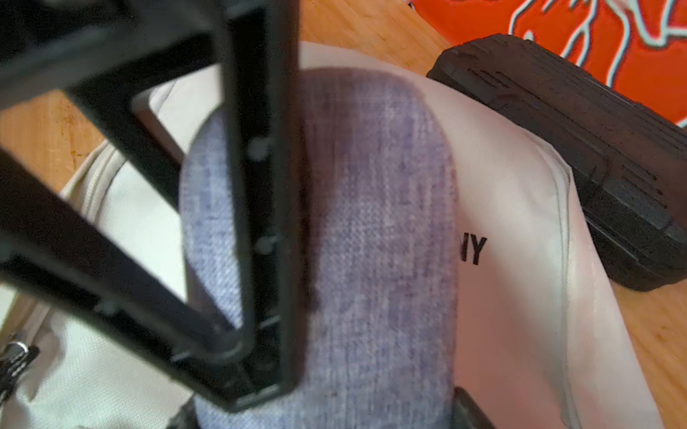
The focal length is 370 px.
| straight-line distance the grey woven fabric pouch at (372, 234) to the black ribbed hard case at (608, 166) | 0.28 meters |
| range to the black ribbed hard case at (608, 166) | 0.28 meters |
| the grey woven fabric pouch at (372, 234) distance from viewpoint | 0.07 meters |
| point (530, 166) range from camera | 0.23 meters |
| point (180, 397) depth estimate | 0.18 meters |
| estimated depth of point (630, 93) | 0.37 meters |
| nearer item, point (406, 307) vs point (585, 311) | point (406, 307) |
